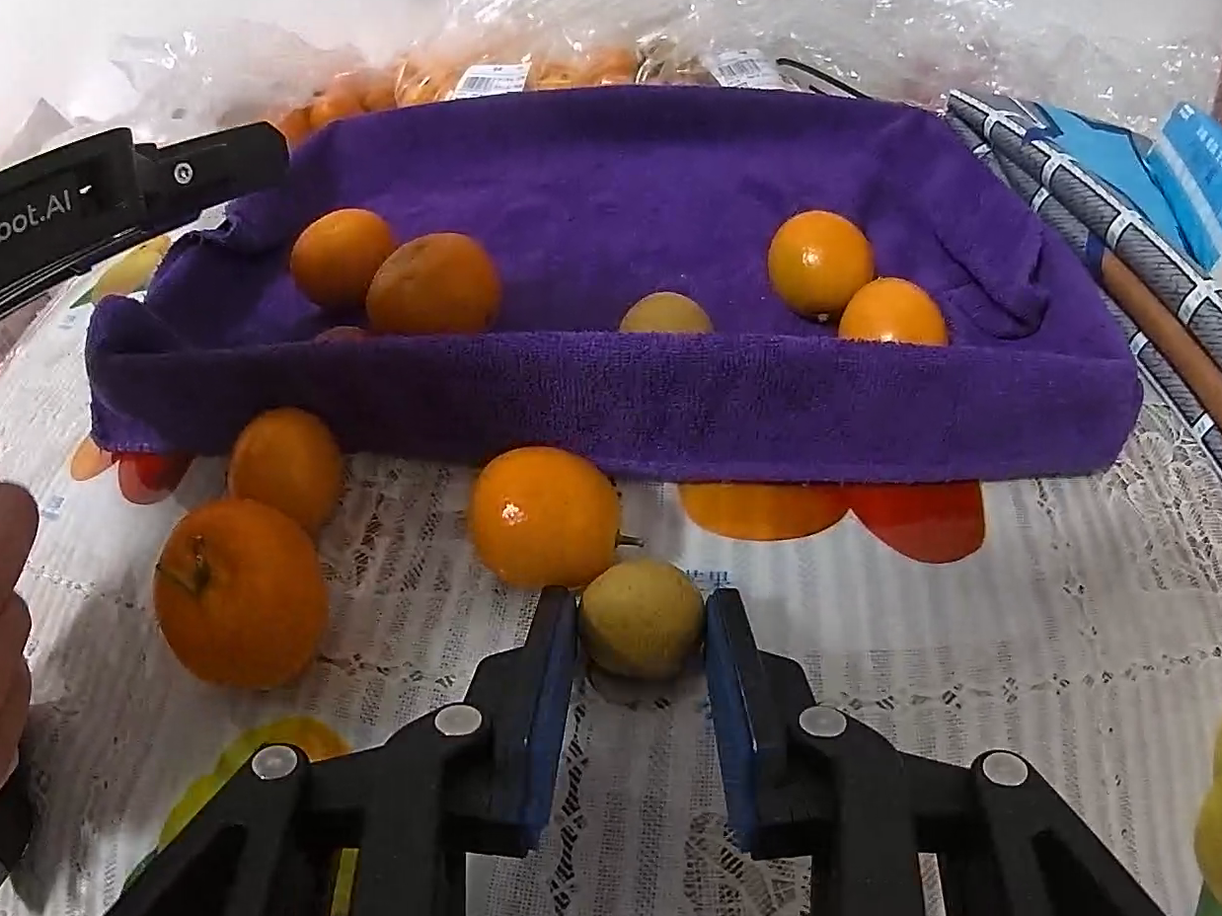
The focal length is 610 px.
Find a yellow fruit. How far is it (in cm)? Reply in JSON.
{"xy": [642, 630], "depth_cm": 10.9}
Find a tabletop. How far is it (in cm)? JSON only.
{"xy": [975, 669], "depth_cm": 11.7}
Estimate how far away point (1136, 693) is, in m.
0.105
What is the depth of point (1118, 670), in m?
0.110
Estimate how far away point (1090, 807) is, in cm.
9.0
